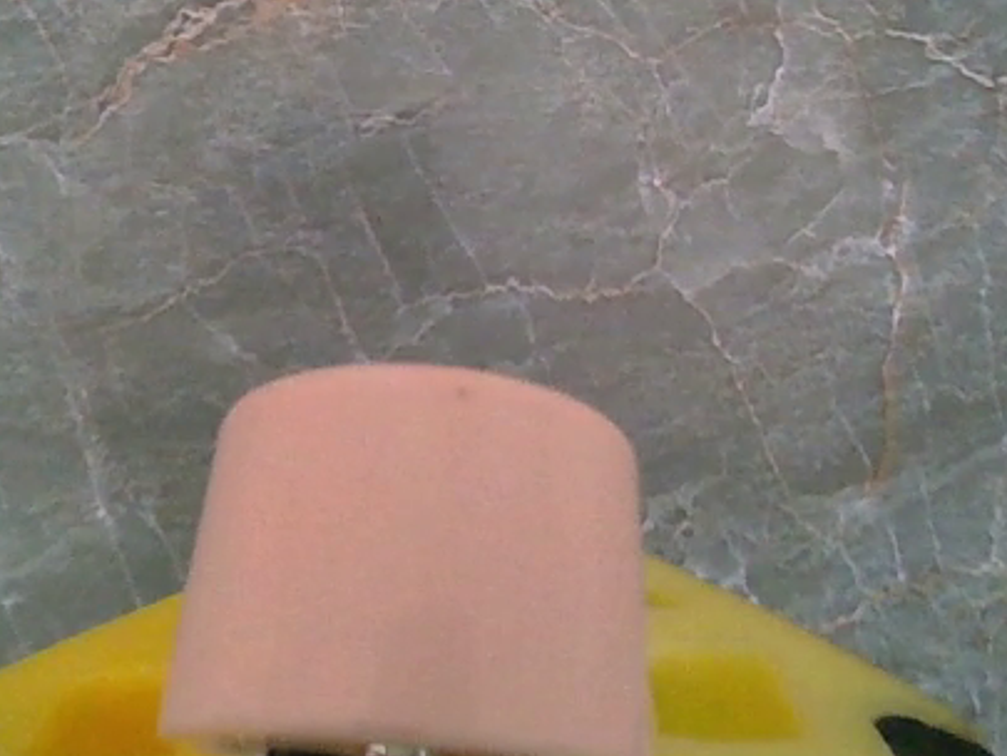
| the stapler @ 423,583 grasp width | 2.7 cm |
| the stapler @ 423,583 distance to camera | 5.2 cm |
